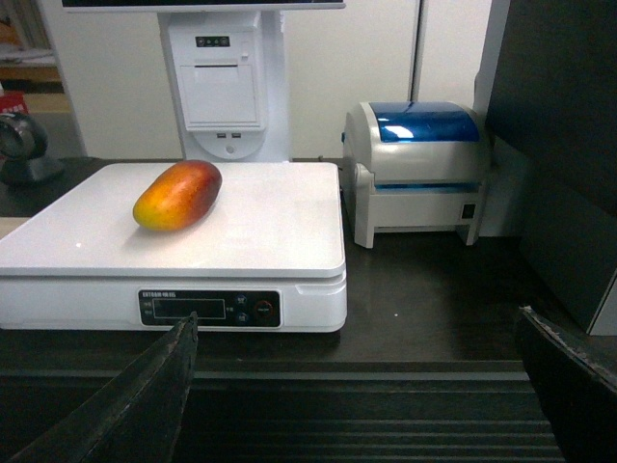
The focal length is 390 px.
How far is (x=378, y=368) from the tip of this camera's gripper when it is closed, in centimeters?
29.7

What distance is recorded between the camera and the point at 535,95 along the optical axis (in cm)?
36.8

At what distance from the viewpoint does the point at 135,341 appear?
1.253 ft

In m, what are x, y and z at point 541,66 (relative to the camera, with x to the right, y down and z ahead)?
(0.208, -0.161, 0.358)

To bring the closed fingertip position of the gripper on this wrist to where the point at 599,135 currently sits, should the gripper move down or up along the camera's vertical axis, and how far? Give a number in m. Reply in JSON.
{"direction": "up", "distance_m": 0.100}

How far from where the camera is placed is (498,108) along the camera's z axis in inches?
17.72

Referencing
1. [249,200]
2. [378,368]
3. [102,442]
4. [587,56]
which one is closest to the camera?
[102,442]

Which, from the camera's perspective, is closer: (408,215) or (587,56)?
(587,56)

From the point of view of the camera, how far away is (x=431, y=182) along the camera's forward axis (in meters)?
0.49

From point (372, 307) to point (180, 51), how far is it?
44.0cm

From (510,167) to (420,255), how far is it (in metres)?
0.16

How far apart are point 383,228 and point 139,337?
0.34m

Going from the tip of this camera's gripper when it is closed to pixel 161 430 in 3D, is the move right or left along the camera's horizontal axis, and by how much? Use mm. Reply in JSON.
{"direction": "left", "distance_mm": 43}

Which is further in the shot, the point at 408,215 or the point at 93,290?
the point at 408,215

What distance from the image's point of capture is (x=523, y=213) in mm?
529

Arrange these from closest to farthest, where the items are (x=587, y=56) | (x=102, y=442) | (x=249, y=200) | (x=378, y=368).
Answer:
(x=102, y=442) → (x=587, y=56) → (x=378, y=368) → (x=249, y=200)

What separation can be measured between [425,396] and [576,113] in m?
0.29

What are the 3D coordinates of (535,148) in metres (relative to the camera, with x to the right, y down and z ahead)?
(0.211, -0.088, 0.373)

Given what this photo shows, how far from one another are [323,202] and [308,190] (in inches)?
1.53

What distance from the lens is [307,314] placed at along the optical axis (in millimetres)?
369

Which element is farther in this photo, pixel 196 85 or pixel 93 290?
pixel 196 85

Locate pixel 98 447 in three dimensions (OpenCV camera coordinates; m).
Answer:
(-0.037, 0.035, 0.066)

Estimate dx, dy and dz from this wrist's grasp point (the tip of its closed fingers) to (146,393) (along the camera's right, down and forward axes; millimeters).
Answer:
(-43, 8, -24)

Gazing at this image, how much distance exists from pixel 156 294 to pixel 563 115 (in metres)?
0.39

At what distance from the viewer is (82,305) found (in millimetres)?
366

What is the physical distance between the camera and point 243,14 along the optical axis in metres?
0.53

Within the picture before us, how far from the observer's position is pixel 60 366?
0.36 m
